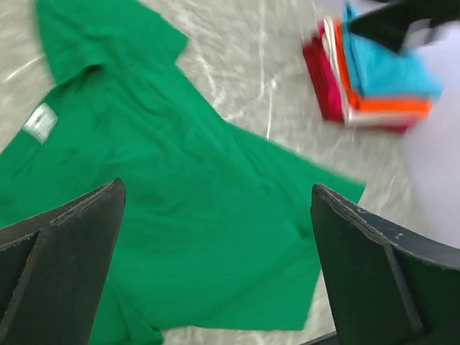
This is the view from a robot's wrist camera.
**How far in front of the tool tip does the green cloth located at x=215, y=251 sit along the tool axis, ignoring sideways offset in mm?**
92 millimeters

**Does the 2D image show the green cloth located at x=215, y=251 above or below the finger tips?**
below

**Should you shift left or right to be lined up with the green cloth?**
left

